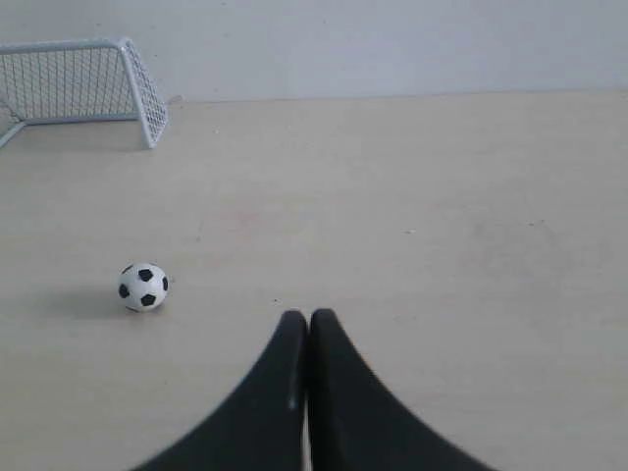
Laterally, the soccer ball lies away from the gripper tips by 12 cm to the left.
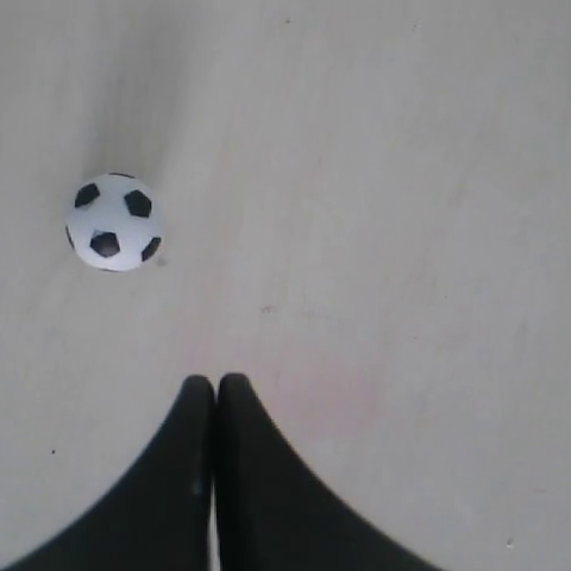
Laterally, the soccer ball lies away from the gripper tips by 3 cm to the left.
